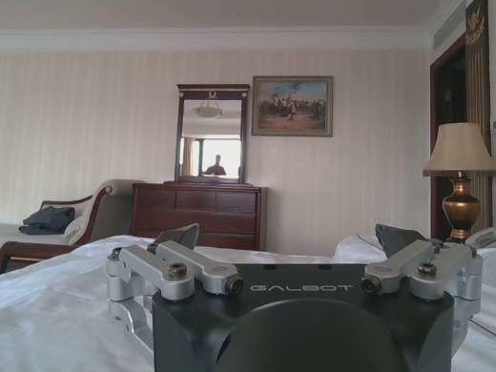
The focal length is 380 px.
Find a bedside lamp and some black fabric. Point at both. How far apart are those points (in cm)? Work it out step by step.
Bedside lamp: pixel (460, 153), depth: about 220.0 cm
Black fabric: pixel (51, 219), depth: about 329.3 cm
Difference in the image plane: about 312.8 cm
Depth difference = 329.3 - 220.0 = 109.3 cm
Total distance = sqrt(difference in the image plane^2 + depth difference^2) = sqrt(312.8^2 + 109.3^2) = 331.3 cm
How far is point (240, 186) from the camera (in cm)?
326.3
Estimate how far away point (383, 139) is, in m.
3.627
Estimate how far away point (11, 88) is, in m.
4.074
